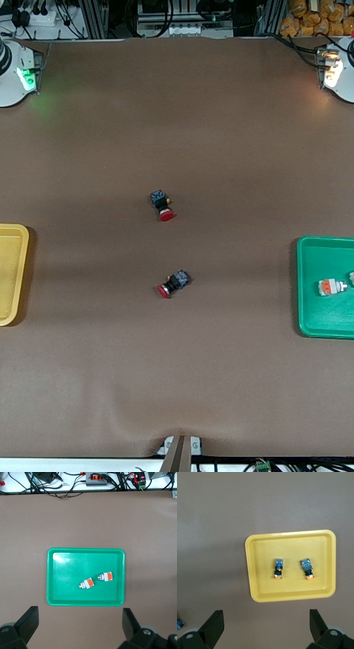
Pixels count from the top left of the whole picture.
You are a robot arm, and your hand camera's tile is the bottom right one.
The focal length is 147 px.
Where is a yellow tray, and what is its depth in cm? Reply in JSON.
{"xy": [290, 534], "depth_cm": 53.5}
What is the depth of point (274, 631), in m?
0.636
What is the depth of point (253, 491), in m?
0.525
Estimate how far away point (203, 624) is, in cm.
11.8
